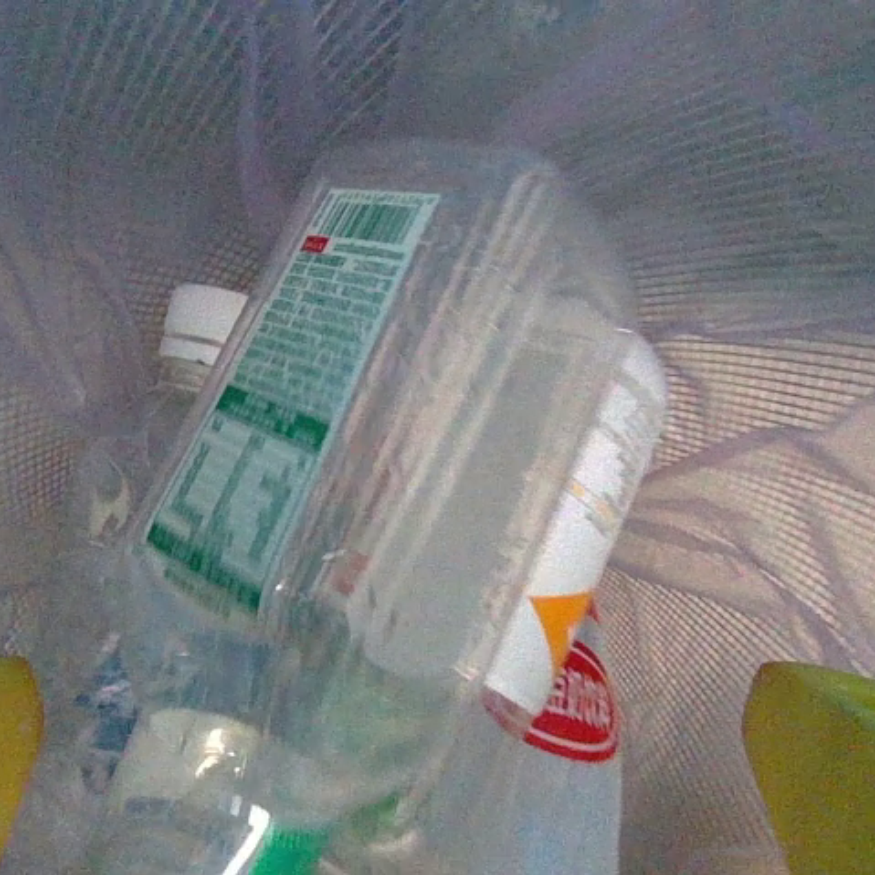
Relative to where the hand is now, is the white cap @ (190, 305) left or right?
Left
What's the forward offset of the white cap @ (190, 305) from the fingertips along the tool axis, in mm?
98 millimeters
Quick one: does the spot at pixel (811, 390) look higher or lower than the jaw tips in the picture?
Higher
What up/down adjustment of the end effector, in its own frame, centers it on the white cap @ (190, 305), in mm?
Up: 23 millimeters
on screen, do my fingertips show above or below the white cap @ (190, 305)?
Below
